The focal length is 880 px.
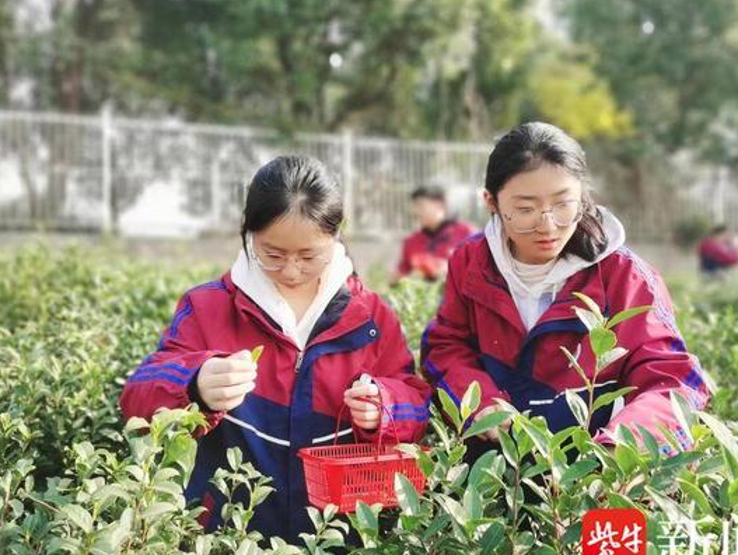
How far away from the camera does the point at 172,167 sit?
34.6 feet

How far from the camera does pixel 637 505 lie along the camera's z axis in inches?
42.4

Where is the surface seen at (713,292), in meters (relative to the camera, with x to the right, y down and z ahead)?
(2.21, 0.09, 5.65)

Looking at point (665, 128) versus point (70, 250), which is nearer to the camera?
point (70, 250)

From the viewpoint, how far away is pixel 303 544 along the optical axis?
1794 mm

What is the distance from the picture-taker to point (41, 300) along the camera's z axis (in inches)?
132

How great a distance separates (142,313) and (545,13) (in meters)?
14.6

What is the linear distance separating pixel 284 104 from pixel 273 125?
3.23 feet

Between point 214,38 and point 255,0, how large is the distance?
95cm

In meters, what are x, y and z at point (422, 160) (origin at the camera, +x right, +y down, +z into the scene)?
(0.73, -1.61, 12.14)

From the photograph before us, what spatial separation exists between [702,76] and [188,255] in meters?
9.85

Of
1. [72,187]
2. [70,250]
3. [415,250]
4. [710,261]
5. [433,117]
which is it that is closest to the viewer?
[70,250]

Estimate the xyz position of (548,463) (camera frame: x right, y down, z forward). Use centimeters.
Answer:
(23, 24, 113)

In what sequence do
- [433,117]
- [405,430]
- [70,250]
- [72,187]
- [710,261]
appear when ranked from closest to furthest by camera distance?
[405,430]
[70,250]
[72,187]
[710,261]
[433,117]

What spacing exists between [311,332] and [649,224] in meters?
14.0

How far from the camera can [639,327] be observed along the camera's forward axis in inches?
68.6

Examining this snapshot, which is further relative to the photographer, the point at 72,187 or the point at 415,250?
the point at 72,187

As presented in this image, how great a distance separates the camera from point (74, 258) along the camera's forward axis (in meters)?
4.28

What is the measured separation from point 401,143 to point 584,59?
599cm

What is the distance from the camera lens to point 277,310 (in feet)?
6.11

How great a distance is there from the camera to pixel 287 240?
1.79m

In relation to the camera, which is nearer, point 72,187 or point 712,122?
point 72,187

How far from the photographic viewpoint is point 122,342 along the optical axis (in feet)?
8.30
